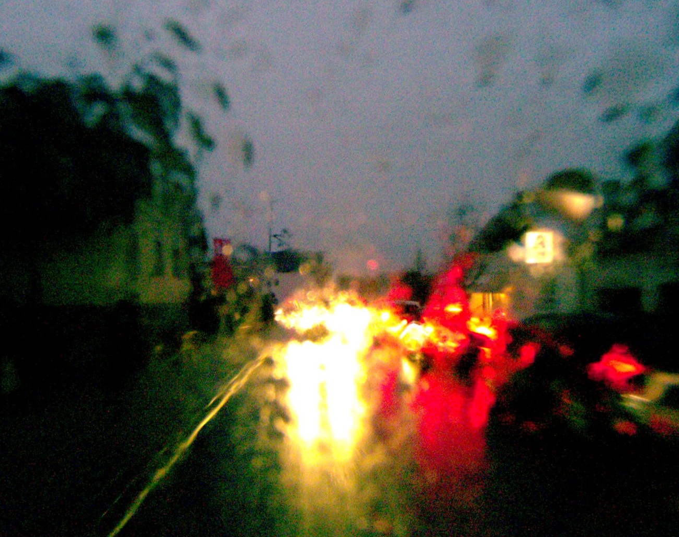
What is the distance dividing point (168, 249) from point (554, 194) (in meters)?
41.8

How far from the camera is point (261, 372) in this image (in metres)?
11.9

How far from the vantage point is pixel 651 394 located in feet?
16.1

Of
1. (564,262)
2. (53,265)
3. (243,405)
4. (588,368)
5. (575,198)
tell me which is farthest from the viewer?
(575,198)

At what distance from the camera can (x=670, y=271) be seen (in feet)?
51.9

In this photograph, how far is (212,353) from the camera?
1525cm

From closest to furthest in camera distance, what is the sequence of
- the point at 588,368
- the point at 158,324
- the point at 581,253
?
1. the point at 588,368
2. the point at 158,324
3. the point at 581,253

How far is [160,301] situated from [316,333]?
9.58 meters

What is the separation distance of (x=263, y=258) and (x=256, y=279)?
12.5 ft

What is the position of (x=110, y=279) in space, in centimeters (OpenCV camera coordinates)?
(-593, 28, 1162)

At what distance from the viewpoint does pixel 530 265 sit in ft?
81.3

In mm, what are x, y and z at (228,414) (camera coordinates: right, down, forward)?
(-1786, 2288, 7138)

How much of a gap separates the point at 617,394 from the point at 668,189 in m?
16.2

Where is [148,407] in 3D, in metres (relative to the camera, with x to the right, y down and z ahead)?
(-3.12, 2.22, 7.20)

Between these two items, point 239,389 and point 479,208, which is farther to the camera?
point 479,208

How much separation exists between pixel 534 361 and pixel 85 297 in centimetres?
1033

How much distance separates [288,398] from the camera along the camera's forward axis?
8.38 meters

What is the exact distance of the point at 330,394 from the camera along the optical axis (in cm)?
873

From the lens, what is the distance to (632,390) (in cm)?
499

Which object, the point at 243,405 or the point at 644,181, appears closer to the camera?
the point at 243,405

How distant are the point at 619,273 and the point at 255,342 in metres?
13.9

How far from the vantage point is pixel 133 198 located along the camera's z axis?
12.0 m
